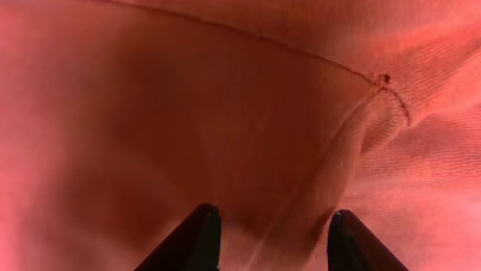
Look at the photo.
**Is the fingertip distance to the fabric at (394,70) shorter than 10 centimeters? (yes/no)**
Yes

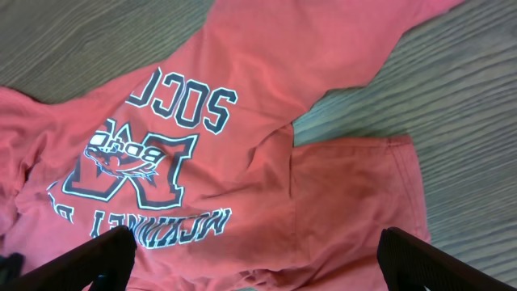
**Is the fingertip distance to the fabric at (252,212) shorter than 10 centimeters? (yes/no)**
No

